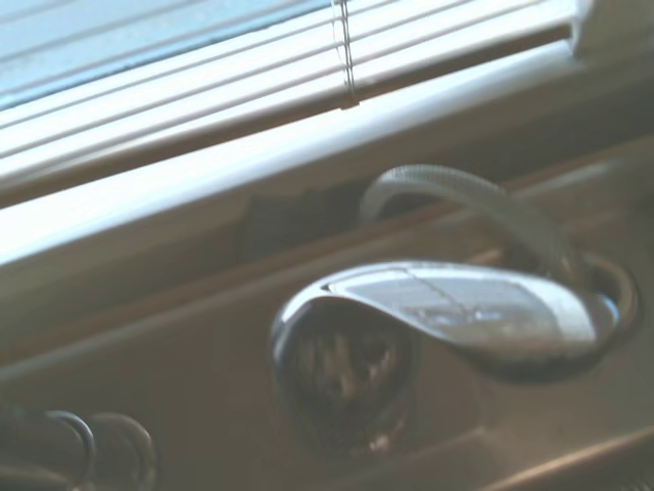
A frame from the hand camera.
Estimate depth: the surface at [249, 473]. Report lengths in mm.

240 mm

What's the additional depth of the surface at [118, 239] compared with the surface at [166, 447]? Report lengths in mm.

148 mm

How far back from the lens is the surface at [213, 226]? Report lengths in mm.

410 mm

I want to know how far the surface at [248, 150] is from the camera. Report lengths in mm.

394 mm

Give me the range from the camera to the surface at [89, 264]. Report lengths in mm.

403 mm

